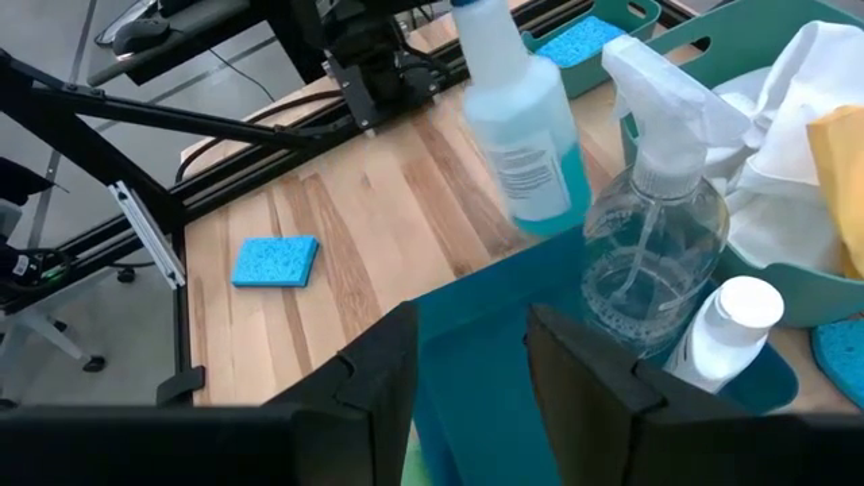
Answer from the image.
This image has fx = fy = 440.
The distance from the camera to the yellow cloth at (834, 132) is 11.9 inches.
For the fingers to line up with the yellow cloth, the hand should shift 10.6 inches to the right.
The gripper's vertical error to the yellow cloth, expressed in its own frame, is 0.9 inches up.
